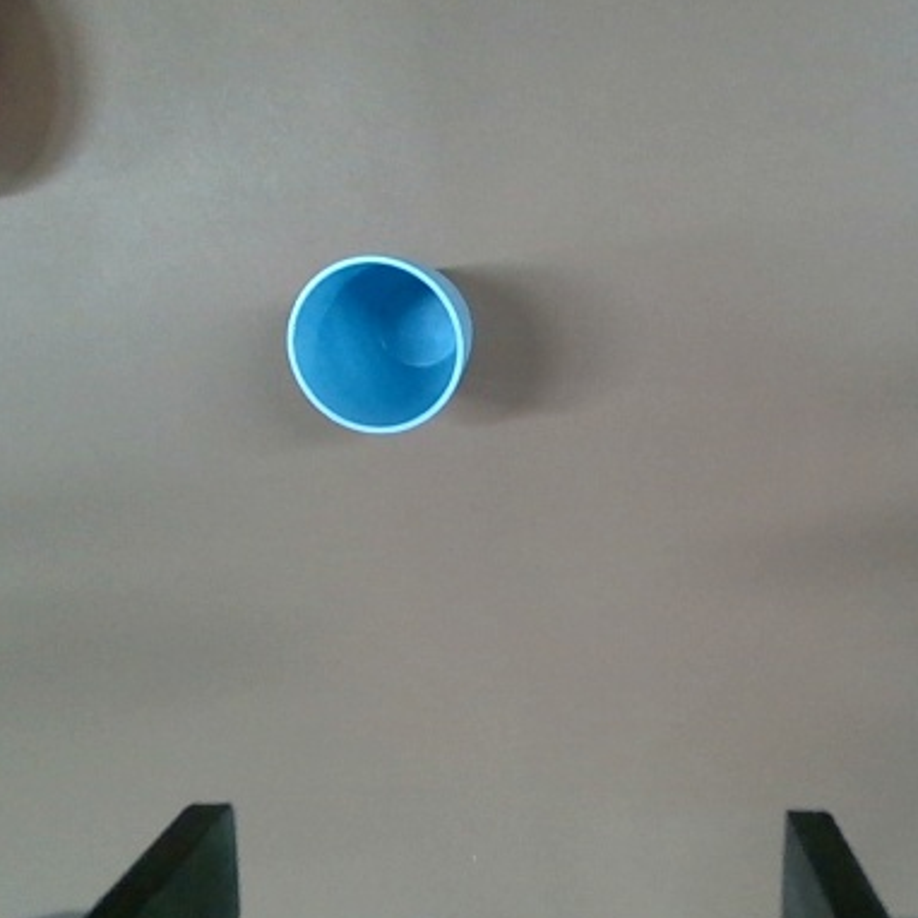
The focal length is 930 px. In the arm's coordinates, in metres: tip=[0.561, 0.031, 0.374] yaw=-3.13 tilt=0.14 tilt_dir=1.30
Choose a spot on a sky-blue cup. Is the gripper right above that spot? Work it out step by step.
Sky-blue cup: pixel (378, 332)
Going straight down, the gripper lands at: (580, 436)
Error right in the picture: about -0.109 m
Error up in the picture: about 0.059 m
Picture right, in the arm's axes = (cos(yaw), sin(yaw)) = (cos(-3.13), sin(-3.13)) = (-1.000, -0.012)
Picture up, in the arm's axes = (-sin(yaw), cos(yaw)) = (0.012, -1.000)
Move = error right * picture right + error up * picture up = -0.109 * (-1.000, -0.012) + 0.059 * (0.012, -1.000) = (0.110, -0.058) m
Goal = tip + move = (0.561, 0.031) + (0.110, -0.058) = (0.671, -0.027) m
Distance to move = sqrt(0.110^2 + (-0.058)^2) = 0.124 m
Lined up (within 0.02 m)? 0.124 >= 0.02, so no
